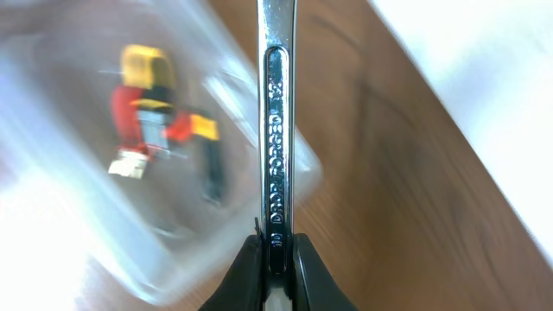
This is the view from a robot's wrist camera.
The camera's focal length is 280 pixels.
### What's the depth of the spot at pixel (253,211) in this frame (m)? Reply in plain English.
It's about 0.344 m away.

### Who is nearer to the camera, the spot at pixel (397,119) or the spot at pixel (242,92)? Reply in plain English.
The spot at pixel (242,92) is closer.

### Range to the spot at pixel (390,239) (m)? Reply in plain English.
It's roughly 0.386 m from the lens.

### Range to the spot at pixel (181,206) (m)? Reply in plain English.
About 0.324 m from the camera.

